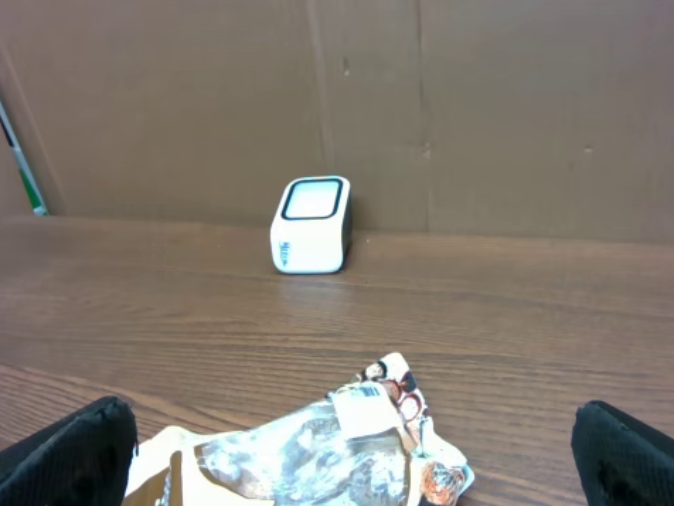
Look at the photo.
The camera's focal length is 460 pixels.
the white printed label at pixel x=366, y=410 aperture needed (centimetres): 3.7
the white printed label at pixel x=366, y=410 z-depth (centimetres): 30.9
